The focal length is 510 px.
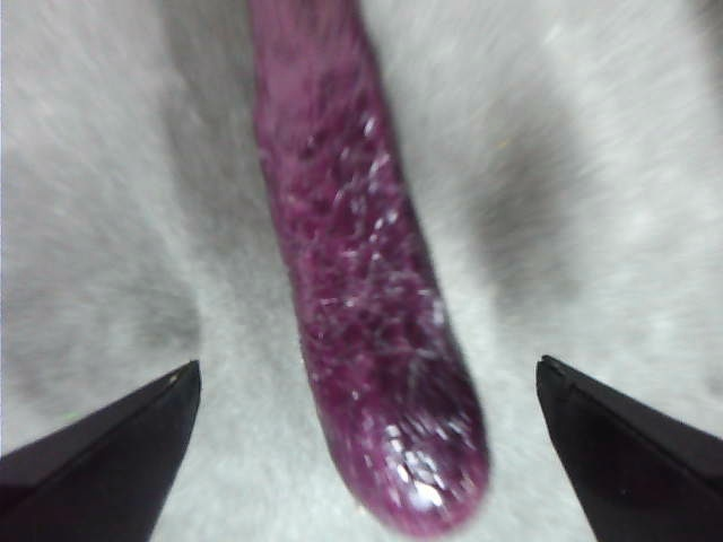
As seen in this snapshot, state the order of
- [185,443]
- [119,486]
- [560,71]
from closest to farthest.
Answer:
[119,486] → [185,443] → [560,71]

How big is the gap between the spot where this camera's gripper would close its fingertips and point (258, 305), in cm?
3.8

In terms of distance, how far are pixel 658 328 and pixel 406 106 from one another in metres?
0.102

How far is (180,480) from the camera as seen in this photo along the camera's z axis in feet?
0.487

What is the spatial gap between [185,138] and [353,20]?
0.183 feet

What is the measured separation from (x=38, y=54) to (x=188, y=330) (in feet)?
0.268

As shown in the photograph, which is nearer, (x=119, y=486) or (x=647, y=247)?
(x=119, y=486)

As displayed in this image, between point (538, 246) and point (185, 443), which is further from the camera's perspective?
point (538, 246)

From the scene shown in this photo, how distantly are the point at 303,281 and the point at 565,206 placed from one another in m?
0.083

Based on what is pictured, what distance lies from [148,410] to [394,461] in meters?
0.053

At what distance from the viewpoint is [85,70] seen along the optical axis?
135 millimetres

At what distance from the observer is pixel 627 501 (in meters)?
0.097

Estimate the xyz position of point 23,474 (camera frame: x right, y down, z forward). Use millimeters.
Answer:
(-53, 31, 78)

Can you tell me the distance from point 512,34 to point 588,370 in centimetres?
10.2

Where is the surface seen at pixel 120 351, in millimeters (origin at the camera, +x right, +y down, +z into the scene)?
(-69, 22, 143)

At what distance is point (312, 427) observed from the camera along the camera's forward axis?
151 mm

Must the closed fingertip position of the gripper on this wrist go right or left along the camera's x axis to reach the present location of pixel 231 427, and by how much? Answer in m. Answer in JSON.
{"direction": "left", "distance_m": 0.040}

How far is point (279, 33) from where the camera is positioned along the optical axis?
112mm

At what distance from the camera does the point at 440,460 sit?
116 millimetres

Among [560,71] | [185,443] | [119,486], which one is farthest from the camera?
[560,71]

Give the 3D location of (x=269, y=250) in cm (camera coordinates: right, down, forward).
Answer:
(-2.8, -0.6, 14.4)

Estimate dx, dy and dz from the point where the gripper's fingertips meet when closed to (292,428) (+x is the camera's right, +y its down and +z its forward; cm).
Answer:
(-2.3, 1.9, 1.8)

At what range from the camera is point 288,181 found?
4.49 inches

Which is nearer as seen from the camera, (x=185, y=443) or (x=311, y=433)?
(x=185, y=443)

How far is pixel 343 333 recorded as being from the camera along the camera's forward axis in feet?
0.377

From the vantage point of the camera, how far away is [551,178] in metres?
0.150

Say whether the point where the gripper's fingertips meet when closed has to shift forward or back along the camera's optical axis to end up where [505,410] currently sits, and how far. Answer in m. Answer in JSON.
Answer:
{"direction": "forward", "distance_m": 0.023}
